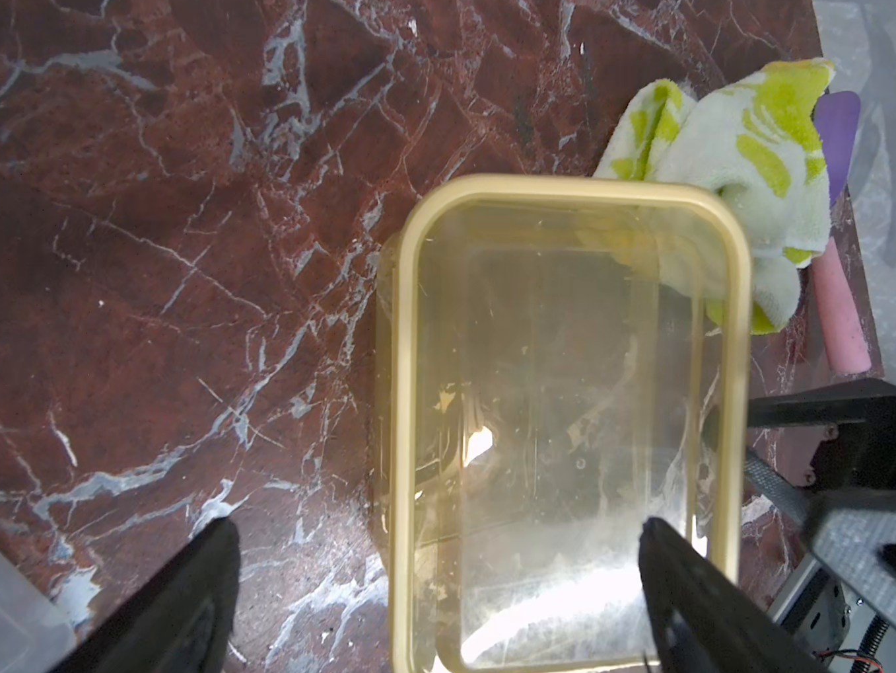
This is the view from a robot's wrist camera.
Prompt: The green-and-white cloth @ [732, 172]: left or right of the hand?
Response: Right.

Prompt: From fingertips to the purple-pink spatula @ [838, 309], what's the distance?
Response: Approx. 39.2 cm.

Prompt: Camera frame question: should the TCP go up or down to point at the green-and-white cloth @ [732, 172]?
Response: Up.

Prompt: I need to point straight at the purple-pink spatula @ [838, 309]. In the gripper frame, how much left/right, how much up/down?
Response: Right by 30.4 cm, down by 7.7 cm.

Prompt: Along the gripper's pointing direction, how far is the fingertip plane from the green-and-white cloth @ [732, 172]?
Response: Approx. 14.4 cm.

